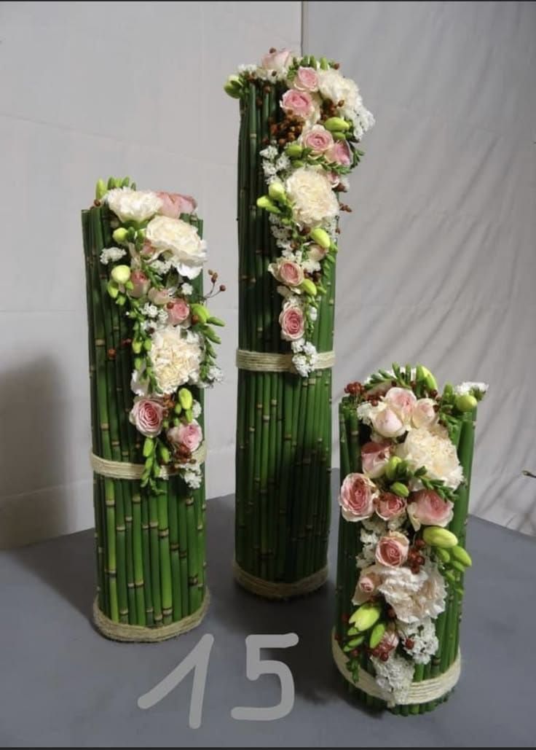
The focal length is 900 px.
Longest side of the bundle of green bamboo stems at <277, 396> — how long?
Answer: 23.6 inches
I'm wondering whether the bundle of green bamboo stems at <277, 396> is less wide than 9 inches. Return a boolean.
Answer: true
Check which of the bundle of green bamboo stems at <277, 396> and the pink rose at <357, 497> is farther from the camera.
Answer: the bundle of green bamboo stems
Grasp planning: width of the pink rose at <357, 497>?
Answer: 1.8 inches
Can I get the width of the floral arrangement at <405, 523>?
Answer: 4.6 inches
